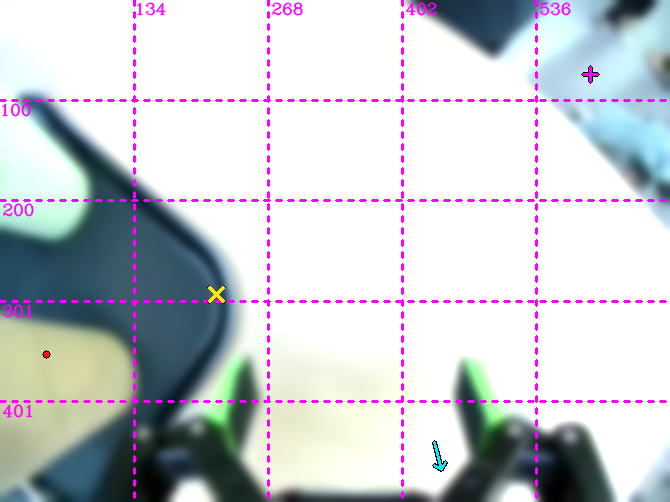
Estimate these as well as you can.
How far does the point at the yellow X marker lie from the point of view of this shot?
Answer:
248 mm.
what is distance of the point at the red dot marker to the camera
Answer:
130 mm.
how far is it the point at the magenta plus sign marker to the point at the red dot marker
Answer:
2254 mm.
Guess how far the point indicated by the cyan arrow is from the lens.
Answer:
247 mm.
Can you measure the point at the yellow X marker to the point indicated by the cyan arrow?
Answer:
212 mm.
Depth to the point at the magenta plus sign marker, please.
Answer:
1477 mm.
